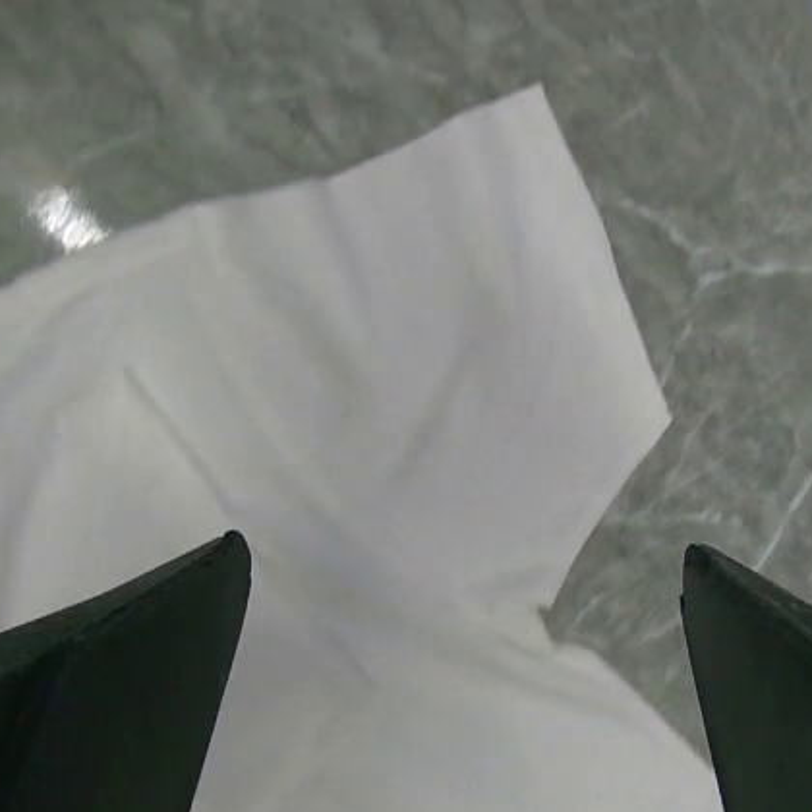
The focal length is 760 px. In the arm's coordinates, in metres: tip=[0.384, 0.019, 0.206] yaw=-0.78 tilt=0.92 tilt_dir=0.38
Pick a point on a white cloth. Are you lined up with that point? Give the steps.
White cloth: pixel (376, 368)
Going straight down, the gripper lands at: (271, 483)
Error right in the image ≈ 0.045 m
Error up in the image ≈ 0.050 m
Image right, in the arm's axes = (cos(yaw), sin(yaw)) = (cos(-0.78), sin(-0.78)) = (0.711, -0.703)
Image up, in the arm's axes = (-sin(yaw), cos(yaw)) = (0.703, 0.711)
Move = error right × image right + error up × image up = 0.045 × (0.711, -0.703) + 0.050 × (0.703, 0.711) = (0.067, 0.004) m
New position = tip + move = (0.384, 0.019) + (0.067, 0.004) = (0.451, 0.023) m
Distance to move = √(0.067² + 0.004²) = 0.067 m
Lined up (within 0.02 m)? 0.067 ≥ 0.02, so no
